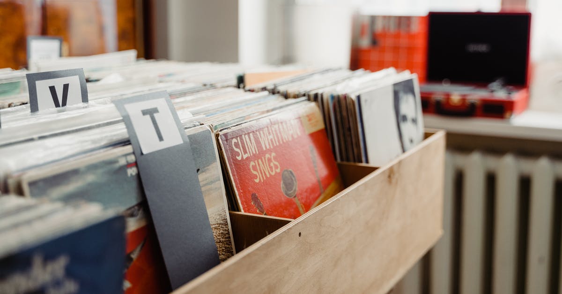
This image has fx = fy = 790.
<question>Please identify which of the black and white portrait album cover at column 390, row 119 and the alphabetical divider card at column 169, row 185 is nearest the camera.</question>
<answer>The alphabetical divider card</answer>
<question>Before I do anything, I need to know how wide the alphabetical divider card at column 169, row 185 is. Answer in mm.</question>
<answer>93mm</answer>
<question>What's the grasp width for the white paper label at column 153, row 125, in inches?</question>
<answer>2.8in</answer>
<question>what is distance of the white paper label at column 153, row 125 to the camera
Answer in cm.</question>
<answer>132.8cm</answer>
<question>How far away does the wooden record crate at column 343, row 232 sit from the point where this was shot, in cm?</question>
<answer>156.4cm</answer>
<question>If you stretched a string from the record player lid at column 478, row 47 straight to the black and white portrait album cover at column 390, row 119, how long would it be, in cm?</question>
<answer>121.8cm</answer>
